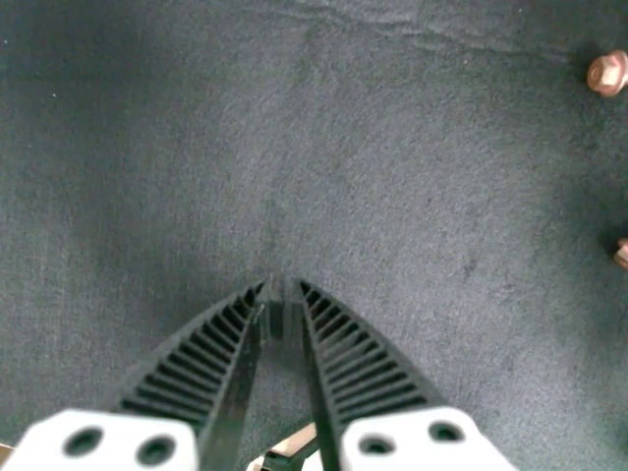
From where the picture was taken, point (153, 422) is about 75 mm away.
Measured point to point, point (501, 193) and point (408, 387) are 171 mm apart.
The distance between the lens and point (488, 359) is 250 mm.
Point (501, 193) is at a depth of 232 mm.
